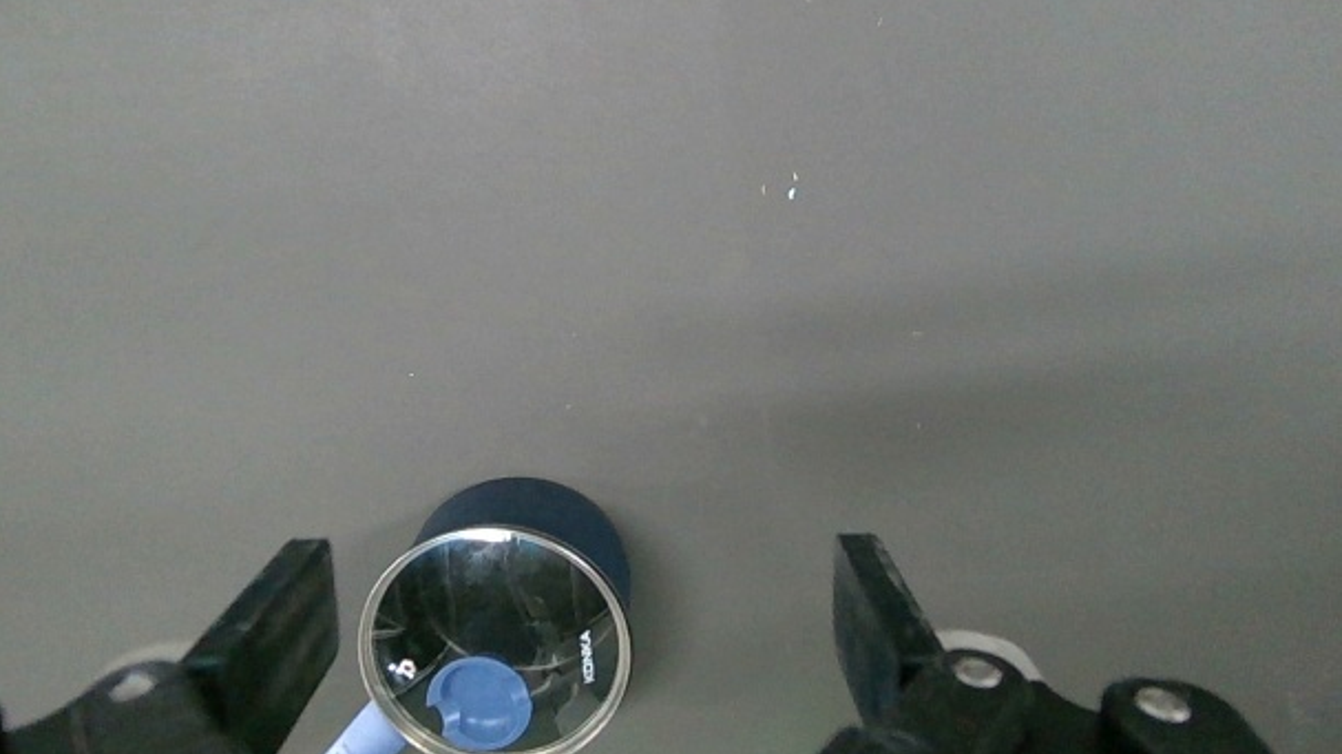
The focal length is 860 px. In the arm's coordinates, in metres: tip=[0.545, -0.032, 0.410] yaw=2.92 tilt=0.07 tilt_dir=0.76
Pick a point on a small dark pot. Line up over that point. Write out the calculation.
Small dark pot: at (507, 633)
Spot straight below the gripper: (651, 269)
Gap right in the image ~ -0.091 m
Gap up in the image ~ -0.217 m
Image right, in the arm's axes = (cos(yaw), sin(yaw)) = (cos(2.92), sin(2.92)) = (-0.976, 0.220)
Image up, in the arm's axes = (-sin(yaw), cos(yaw)) = (-0.220, -0.976)
Move = gap right * image right + gap up * image up = -0.091 * (-0.976, 0.220) + (-0.217) * (-0.220, -0.976) = (0.137, 0.192) m
Target = tip + move = (0.545, -0.032) + (0.137, 0.192) = (0.682, 0.160) m
Distance to move = sqrt(0.137**2 + 0.192**2) = 0.236 m
Lined up before the move (within 0.02 m)? 0.236 >= 0.02, so no
